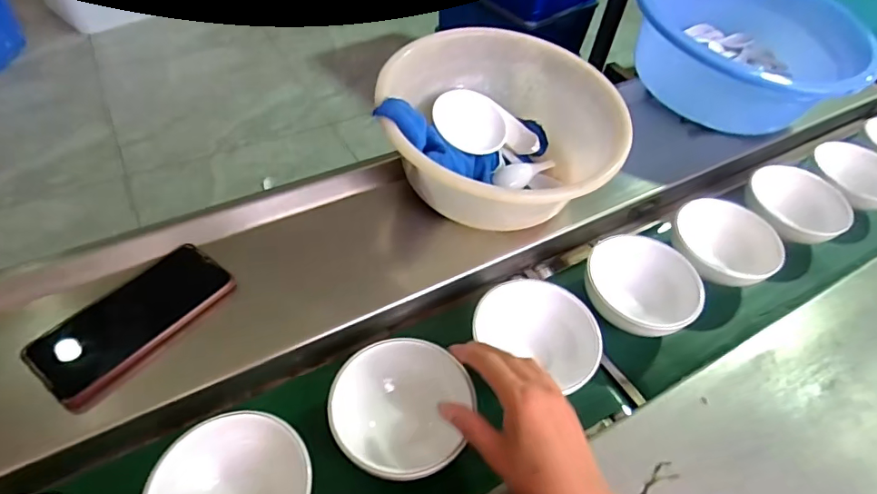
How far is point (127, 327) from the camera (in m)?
0.451
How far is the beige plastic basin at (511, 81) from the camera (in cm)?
57.2
